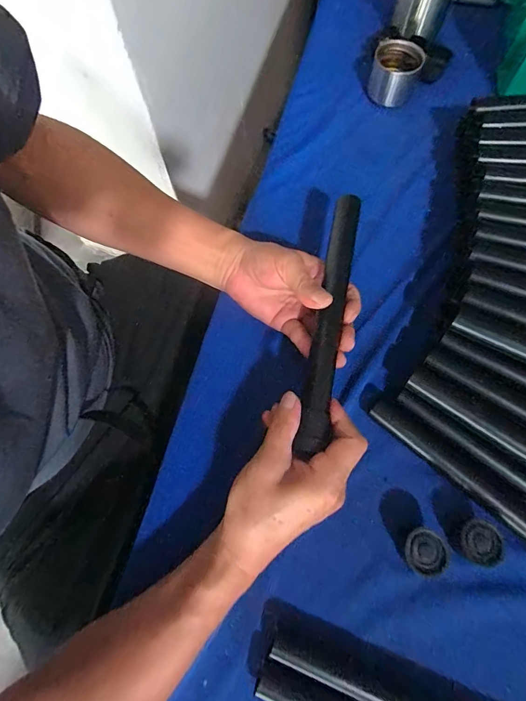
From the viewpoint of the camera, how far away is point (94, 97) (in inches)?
25.80

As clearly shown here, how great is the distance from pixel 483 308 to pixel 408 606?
26.6 centimetres

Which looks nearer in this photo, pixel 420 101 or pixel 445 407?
pixel 445 407

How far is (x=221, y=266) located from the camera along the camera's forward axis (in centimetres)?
36.4

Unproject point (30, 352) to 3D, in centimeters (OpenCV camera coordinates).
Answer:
(-17.2, 0.1, 27.2)

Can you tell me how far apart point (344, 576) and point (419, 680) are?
0.085 metres

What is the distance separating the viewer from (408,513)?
0.321m

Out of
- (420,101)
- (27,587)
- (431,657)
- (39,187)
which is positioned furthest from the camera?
(420,101)

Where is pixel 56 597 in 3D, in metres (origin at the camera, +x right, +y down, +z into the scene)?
(-0.210, 0.252, 0.374)

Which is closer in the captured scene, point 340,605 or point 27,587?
point 340,605

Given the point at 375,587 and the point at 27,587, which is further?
the point at 27,587

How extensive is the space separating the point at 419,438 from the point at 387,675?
0.184 meters

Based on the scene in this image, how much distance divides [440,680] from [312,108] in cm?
63.8

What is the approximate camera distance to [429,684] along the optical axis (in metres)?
0.277

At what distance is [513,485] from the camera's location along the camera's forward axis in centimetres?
31.1

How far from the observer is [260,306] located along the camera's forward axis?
364 millimetres

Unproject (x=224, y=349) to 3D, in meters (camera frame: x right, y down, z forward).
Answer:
(-0.044, -0.002, 0.410)

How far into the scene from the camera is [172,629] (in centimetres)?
24.5

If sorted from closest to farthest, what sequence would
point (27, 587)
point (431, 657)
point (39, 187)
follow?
point (431, 657) < point (39, 187) < point (27, 587)

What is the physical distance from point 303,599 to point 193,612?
0.358ft

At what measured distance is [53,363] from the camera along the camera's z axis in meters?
0.307

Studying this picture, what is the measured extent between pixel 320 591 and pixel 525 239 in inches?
14.81

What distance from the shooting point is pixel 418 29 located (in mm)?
496
